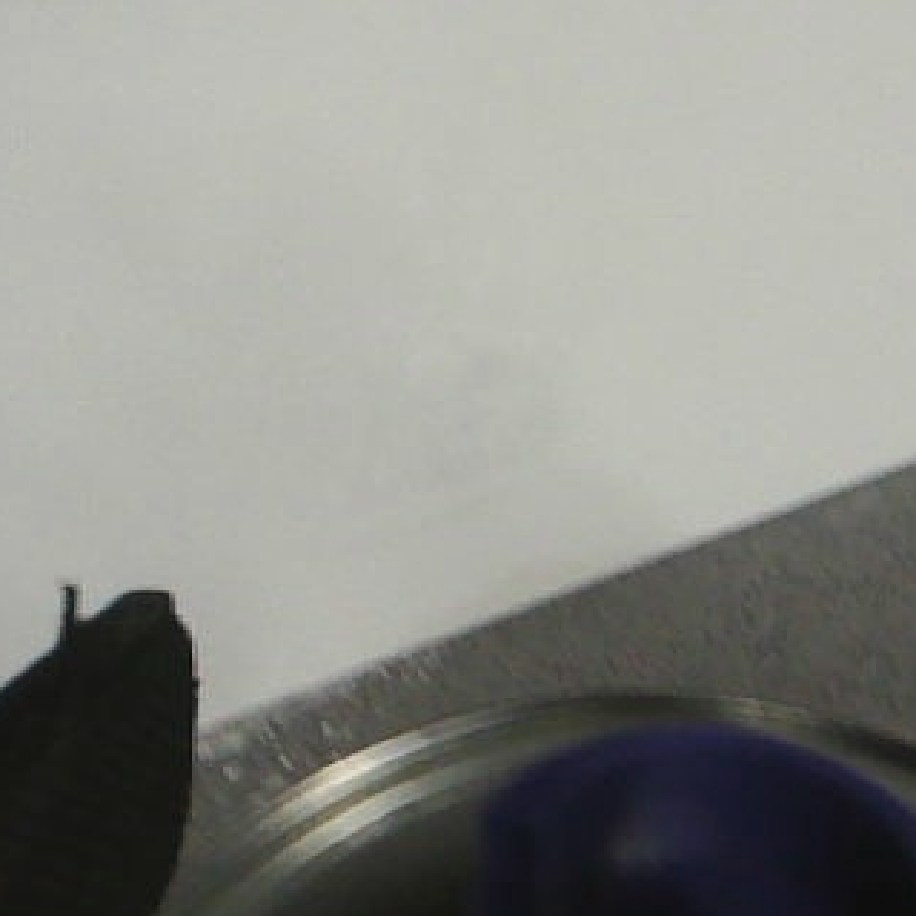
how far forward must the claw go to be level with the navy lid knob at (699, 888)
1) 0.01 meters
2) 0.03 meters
2)
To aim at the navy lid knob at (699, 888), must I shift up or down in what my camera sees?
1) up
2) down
2)
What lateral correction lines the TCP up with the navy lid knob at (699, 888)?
Right: 0.01 meters.
